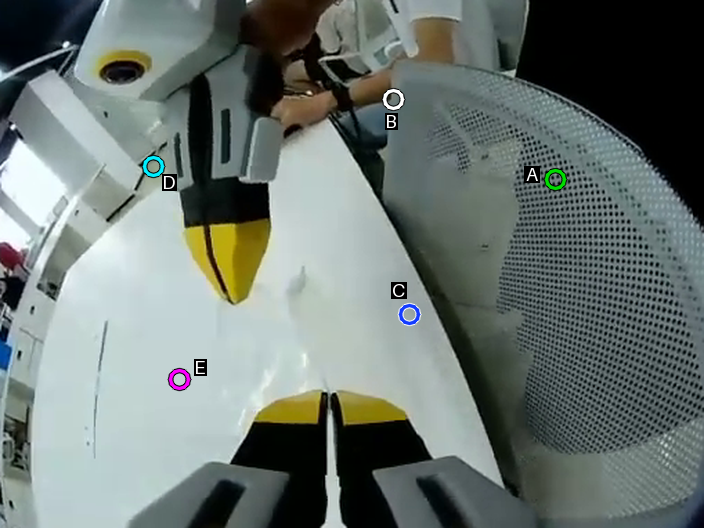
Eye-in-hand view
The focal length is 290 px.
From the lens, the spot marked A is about 15.0 centimeters away.
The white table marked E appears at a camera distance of 31.1 centimeters.
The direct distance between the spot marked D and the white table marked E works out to 454.8 centimeters.
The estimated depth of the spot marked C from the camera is 26.2 centimeters.
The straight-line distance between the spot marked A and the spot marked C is 16.9 centimeters.
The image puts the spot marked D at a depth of 353.2 centimeters.
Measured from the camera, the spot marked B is 26.5 centimeters away.
